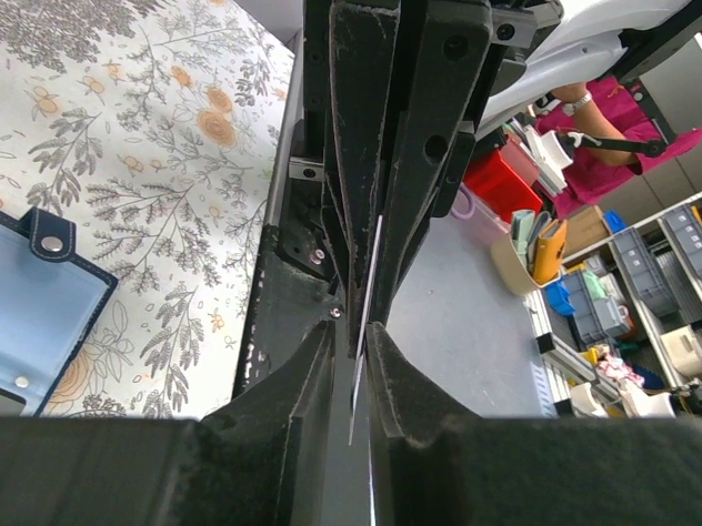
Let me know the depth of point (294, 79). Approximately 58.5 centimetres.
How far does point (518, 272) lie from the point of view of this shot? It's about 74.4 centimetres away.
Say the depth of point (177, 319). Around 31.4 centimetres.
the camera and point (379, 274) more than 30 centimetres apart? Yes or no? No
